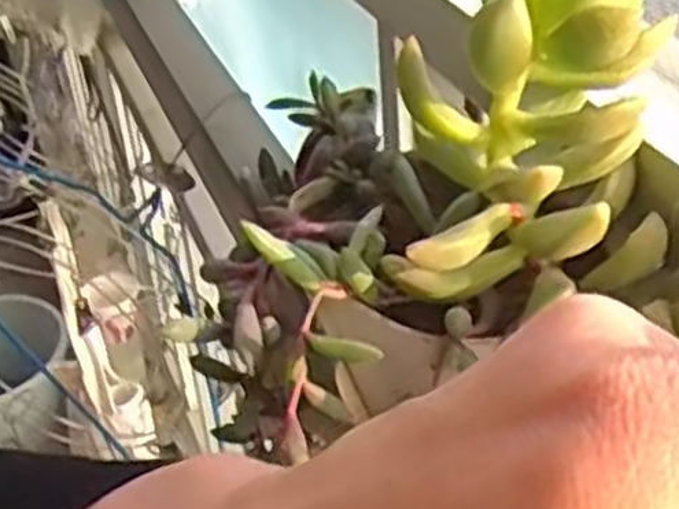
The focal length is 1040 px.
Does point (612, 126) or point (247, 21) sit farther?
point (247, 21)

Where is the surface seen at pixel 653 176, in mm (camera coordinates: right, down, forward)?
(80, -20, 267)

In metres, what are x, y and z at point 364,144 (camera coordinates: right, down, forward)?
(0.008, -0.037, 0.349)

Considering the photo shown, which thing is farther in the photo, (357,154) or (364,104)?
(364,104)

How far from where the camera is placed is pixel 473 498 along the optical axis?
0.128 m

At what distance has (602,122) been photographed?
0.245 m

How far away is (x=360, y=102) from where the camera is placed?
0.388m

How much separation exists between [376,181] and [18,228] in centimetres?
69.4

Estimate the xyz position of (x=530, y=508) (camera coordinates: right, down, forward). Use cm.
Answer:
(2.2, 2.9, 12.2)

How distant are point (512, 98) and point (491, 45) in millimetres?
28

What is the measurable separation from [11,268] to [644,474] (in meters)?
0.951

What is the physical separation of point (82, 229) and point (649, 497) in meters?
1.190

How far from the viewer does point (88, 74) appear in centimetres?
124.9

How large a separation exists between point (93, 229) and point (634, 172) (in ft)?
3.502

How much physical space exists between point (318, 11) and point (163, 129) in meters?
0.223

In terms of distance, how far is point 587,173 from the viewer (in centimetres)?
26.0

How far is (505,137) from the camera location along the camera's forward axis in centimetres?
26.1

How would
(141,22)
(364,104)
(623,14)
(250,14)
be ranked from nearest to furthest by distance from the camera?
(623,14) → (364,104) → (141,22) → (250,14)

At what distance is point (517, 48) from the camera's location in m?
0.234

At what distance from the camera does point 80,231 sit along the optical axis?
1253mm

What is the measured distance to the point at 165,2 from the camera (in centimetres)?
86.1

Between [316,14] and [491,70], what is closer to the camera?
[491,70]

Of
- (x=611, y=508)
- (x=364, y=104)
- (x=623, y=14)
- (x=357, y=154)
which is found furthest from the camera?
(x=364, y=104)
